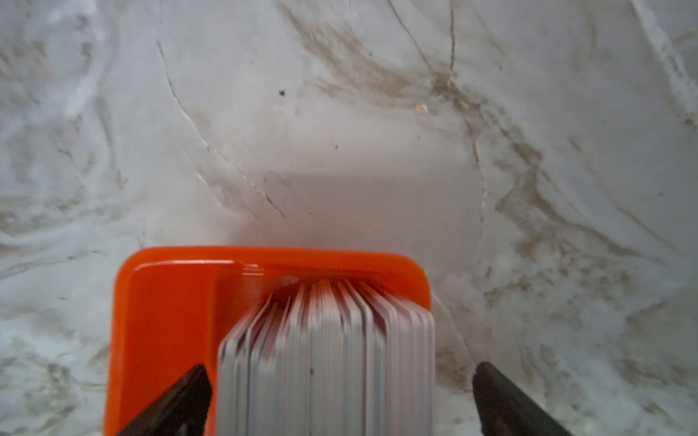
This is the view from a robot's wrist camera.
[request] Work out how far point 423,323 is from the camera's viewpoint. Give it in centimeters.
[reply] About 6.5 cm.
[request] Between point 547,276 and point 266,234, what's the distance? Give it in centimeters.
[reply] About 12.3 cm.
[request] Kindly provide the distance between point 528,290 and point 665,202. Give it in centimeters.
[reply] About 6.8 cm.
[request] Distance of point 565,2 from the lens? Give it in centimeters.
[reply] About 12.7 cm.
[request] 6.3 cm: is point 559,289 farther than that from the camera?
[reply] Yes.
